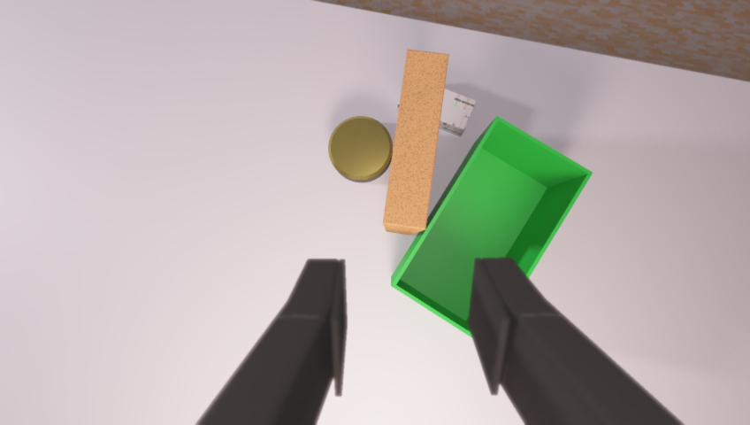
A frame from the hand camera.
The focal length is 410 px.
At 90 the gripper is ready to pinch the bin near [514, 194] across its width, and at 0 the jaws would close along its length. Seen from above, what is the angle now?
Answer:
approximately 57 degrees
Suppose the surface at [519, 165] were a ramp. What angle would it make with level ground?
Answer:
approximately 89 degrees
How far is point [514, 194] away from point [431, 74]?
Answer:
approximately 292 millimeters
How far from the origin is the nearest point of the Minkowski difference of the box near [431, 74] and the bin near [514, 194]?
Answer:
approximately 8 millimeters
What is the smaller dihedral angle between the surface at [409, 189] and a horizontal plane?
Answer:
approximately 0 degrees
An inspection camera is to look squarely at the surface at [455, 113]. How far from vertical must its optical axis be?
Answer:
approximately 0 degrees
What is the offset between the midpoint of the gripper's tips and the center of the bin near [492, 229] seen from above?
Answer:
approximately 106 millimeters
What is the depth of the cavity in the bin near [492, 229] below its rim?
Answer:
approximately 114 millimeters
